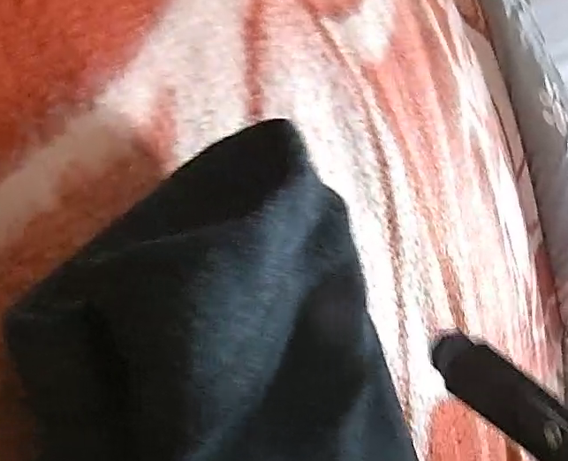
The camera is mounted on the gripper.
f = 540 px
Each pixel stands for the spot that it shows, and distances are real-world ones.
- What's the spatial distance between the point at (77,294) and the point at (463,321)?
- approximately 39.8 cm
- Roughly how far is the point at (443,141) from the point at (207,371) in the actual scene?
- approximately 44.1 cm
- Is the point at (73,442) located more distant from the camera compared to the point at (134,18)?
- no
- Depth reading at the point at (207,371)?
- approximately 10.7 cm
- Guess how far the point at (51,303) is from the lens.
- approximately 10.3 cm
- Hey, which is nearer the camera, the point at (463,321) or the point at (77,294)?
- the point at (77,294)
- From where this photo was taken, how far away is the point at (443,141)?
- approximately 49.8 cm
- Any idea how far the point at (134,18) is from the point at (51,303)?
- approximately 11.9 cm
